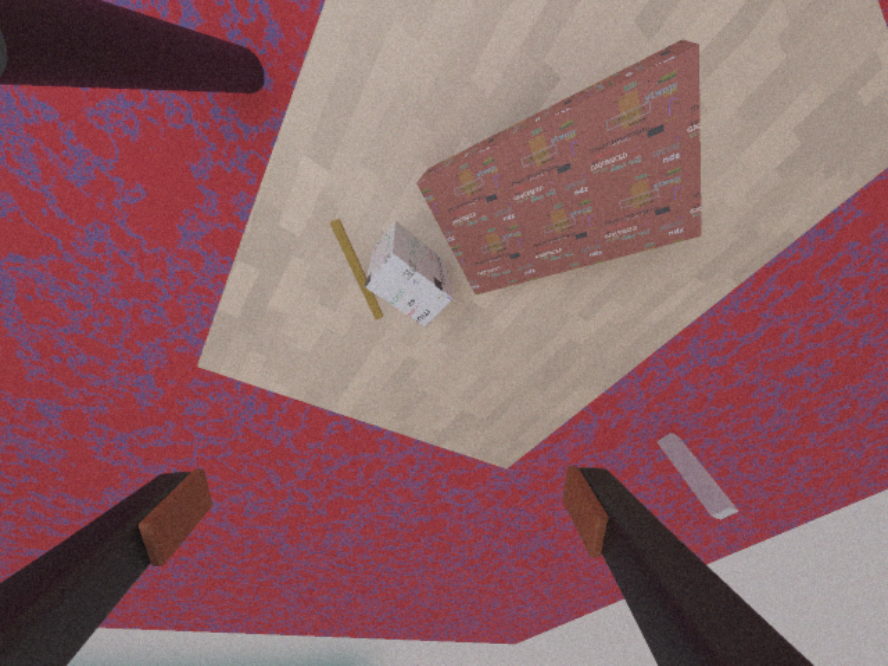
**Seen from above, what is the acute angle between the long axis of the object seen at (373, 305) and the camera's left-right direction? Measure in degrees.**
75

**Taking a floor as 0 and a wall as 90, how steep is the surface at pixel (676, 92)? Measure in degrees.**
21

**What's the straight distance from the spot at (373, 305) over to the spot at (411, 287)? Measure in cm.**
14

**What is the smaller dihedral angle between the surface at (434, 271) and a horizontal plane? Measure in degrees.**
90

